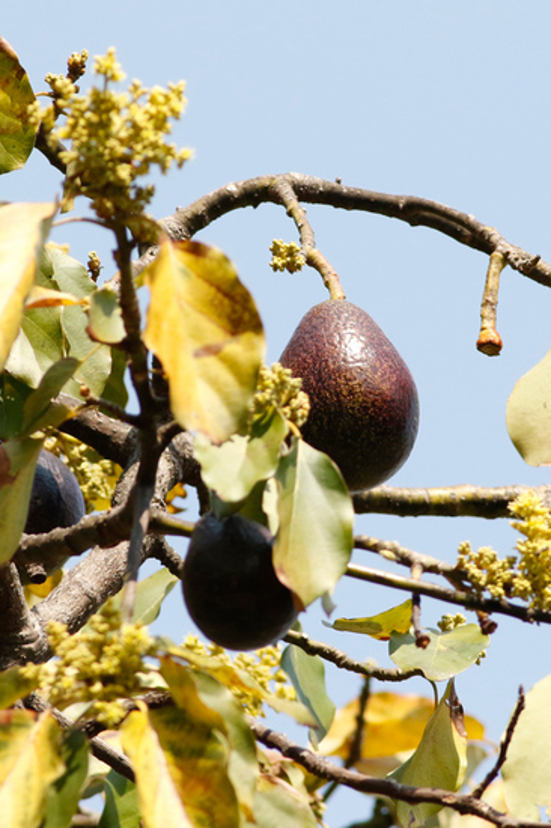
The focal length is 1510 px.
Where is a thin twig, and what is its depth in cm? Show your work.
Position in the image: (502, 747)
Opposite edges: (479, 798), (523, 690)
Size in pixels = √((523 - 479)² + (798 - 690)²) = 117 px
Physical size ≈ 5.5 cm
Distance from the camera = focal length · physical size / size in pixels = 1510 · 5.5 / 117 = 71.0 cm
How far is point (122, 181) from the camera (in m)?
0.642
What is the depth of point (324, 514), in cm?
71.5
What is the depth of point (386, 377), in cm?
98.0
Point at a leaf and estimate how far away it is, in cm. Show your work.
Position in the image: (203, 337)
Opposite edges: (184, 243), (225, 438)
Size in pixels = √((225 - 184)² + (438 - 243)²) = 199 px
Physical size ≈ 8.8 cm
Distance from the camera = focal length · physical size / size in pixels = 1510 · 8.8 / 199 = 66.8 cm
